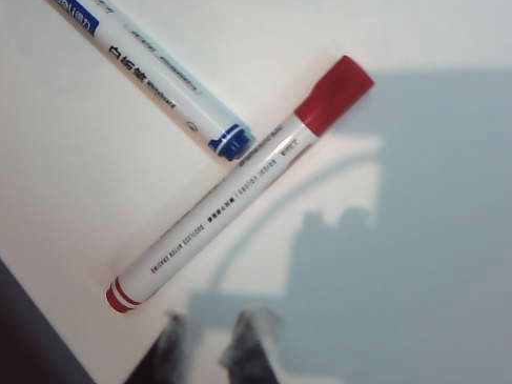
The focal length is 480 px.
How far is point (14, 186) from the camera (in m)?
0.229
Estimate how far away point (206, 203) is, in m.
0.202
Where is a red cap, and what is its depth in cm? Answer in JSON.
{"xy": [346, 83], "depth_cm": 18.7}
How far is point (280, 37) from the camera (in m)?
0.205
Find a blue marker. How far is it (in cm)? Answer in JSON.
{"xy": [128, 47], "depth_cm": 20.4}
